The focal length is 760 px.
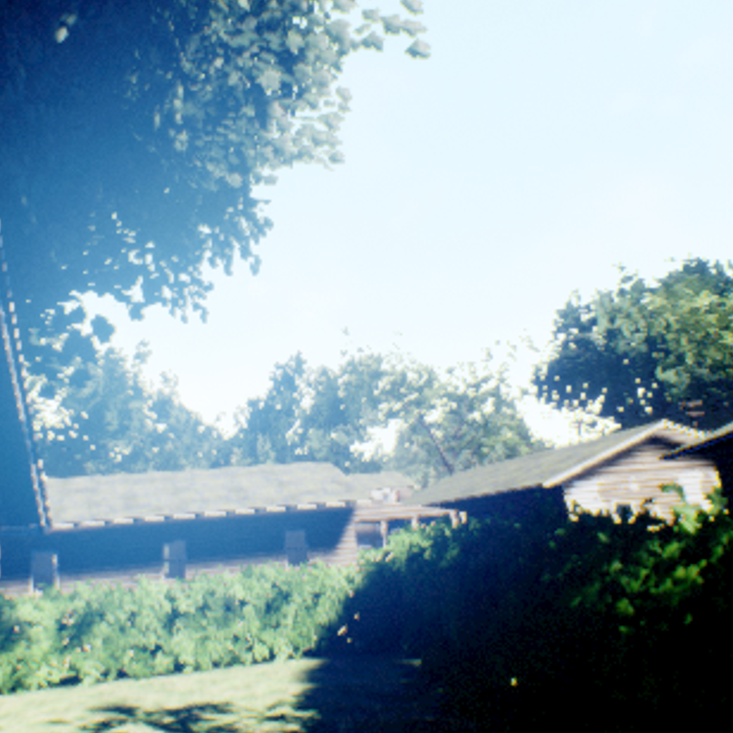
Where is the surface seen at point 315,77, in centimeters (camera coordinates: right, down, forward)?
(-110, -598, 1519)

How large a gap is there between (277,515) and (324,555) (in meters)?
2.59

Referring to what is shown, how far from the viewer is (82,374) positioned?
70.8 feet

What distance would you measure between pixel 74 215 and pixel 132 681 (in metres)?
13.5

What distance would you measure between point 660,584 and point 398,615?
19.0 meters

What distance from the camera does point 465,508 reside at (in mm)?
42883

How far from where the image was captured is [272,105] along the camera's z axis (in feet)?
57.0

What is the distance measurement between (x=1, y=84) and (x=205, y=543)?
22089 millimetres

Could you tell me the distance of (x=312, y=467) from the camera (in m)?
37.5

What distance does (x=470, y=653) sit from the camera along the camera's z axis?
1052 cm

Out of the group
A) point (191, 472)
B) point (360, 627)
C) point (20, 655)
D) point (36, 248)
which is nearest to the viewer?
point (36, 248)

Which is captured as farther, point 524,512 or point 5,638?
point 524,512

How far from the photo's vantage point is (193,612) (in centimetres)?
2082

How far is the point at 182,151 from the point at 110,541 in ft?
75.6

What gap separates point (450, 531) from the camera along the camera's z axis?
41.4ft

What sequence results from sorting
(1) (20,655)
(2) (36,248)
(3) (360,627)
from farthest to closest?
(3) (360,627) > (1) (20,655) > (2) (36,248)

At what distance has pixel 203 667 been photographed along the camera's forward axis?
20.7 metres

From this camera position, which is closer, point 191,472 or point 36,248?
point 36,248

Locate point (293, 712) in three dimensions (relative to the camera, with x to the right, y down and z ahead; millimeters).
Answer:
(-1462, 6416, 14883)

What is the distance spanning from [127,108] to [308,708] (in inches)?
454

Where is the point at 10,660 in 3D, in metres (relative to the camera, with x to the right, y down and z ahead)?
(-9.18, 7.47, 19.33)

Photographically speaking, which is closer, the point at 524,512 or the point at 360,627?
the point at 360,627

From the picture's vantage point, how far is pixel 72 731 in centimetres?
1448
